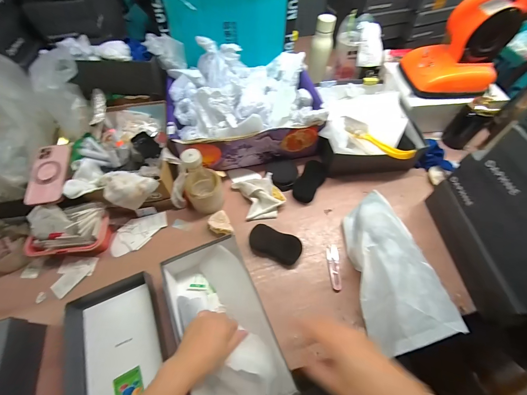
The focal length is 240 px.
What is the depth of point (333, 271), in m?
0.56
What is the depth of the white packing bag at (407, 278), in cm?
51.0
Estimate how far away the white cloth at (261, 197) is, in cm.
64.0
